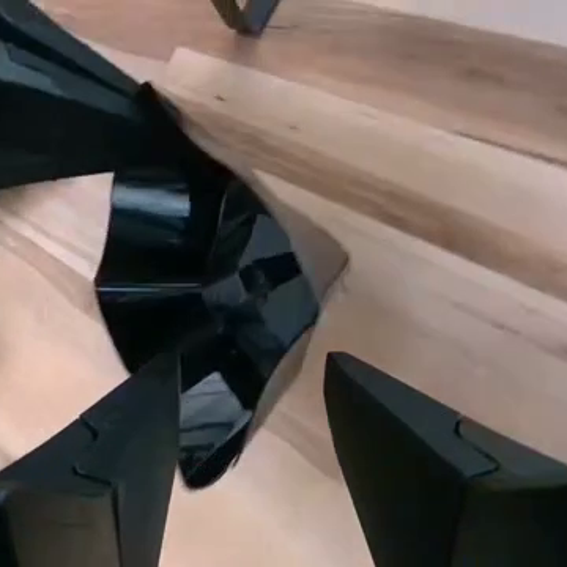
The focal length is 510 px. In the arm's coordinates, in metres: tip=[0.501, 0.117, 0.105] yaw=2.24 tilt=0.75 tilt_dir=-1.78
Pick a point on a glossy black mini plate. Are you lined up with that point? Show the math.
Glossy black mini plate: pixel (210, 300)
Where the gripper would land if lowered straight down: (377, 377)
Gap right in the image: about -0.027 m
Gap up in the image: about 0.021 m
Image right, in the arm's axes = (cos(yaw), sin(yaw)) = (cos(2.24), sin(2.24)) = (-0.620, 0.784)
Image up, in the arm's axes = (-sin(yaw), cos(yaw)) = (-0.784, -0.620)
Move = gap right * image right + gap up * image up = -0.027 * (-0.620, 0.784) + 0.021 * (-0.784, -0.620) = (0.000, -0.034) m
New position = tip + move = (0.501, 0.117) + (0.000, -0.034) = (0.501, 0.083) m
Distance to move = sqrt(0.000^2 + (-0.034)^2) = 0.034 m
Lined up (within 0.02 m)? 0.034 >= 0.02, so no
